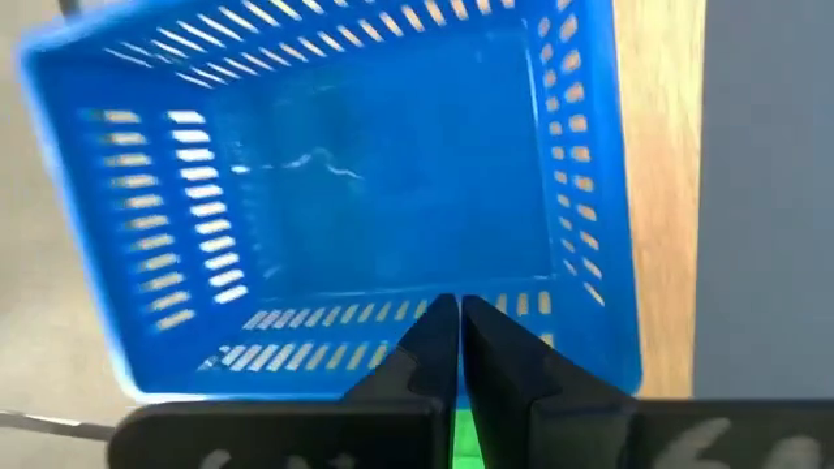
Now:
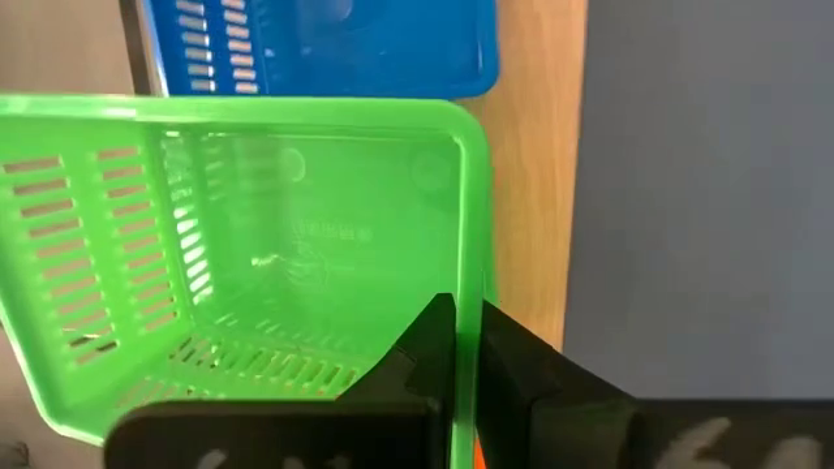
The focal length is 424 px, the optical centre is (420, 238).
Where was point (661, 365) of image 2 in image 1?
out of view
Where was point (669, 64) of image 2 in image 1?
[773, 191]
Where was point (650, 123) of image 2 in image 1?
[751, 264]
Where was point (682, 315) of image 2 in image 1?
out of view
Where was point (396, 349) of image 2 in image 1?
on the gripper
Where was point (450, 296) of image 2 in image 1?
on the gripper
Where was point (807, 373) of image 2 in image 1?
out of view
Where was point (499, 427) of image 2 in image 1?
on the gripper
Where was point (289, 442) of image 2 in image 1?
on the gripper
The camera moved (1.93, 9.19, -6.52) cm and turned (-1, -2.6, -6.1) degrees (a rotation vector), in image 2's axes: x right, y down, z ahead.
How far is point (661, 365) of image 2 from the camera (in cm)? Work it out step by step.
In image 1: out of view, so can't triangulate
Estimated depth ≈ 27.5 cm
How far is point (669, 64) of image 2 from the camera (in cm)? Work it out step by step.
In image 1: (773, 191)
Lens distortion: small
Corrected for the turn = (773, 191) rotated by (1, 2.6, 6.1) degrees = (811, 222)
Parallax in y = 222 - 64 = 158 px
Pixels from centre = 222 - 238 = -16 px
Depth = (focal length · move down - pixels from centre · move ahead) / parallax = (424 · 9.19 - (-16) · (-6.52)) / 158 = (3896.56 - 104.32) / 158 = 3792.24 / 158 = 24.0 cm
